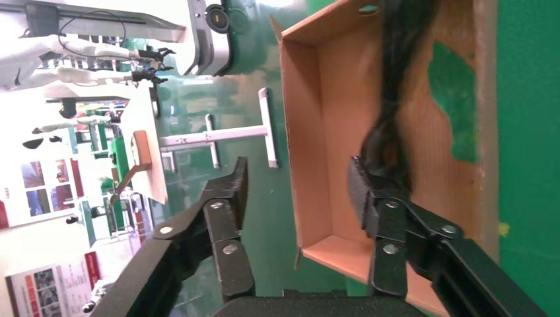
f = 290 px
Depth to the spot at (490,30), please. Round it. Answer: 0.19 m
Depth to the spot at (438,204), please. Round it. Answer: 0.24 m
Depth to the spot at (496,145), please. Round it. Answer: 0.20 m
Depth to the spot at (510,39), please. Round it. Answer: 0.18 m
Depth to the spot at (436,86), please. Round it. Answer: 0.22 m
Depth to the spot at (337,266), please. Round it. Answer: 0.27 m
